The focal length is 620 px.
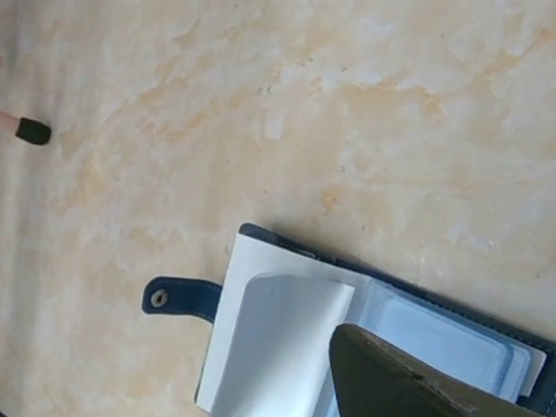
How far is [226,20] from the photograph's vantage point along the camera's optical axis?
14.35 inches

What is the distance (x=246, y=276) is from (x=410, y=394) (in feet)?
0.627

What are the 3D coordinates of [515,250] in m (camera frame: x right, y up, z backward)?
(0.085, -0.016, -0.243)

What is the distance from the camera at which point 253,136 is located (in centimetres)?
33.9

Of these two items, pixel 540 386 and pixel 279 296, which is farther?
pixel 279 296

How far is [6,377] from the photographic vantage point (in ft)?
1.682

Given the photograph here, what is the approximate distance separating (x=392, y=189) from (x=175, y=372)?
0.564 ft

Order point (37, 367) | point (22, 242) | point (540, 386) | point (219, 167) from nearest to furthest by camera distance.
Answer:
point (540, 386), point (219, 167), point (37, 367), point (22, 242)

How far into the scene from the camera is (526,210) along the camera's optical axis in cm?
24.2

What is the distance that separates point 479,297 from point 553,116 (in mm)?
70

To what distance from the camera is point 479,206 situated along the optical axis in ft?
0.833

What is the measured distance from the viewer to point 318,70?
12.40 inches

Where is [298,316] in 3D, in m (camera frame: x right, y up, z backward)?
(0.008, -0.047, -0.274)

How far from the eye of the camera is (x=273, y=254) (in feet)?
0.943

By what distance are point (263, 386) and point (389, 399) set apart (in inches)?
6.87

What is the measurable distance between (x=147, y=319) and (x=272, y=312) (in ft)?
0.472

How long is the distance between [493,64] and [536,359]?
11.1 centimetres

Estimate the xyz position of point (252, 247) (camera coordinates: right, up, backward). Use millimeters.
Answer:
(-13, -19, -292)

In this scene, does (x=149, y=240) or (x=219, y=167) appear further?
(x=149, y=240)

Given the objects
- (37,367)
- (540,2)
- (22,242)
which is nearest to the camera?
(540,2)

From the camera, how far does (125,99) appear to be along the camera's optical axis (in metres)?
0.428

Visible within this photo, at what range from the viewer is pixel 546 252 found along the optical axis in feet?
0.775

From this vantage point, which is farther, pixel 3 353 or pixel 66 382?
pixel 3 353
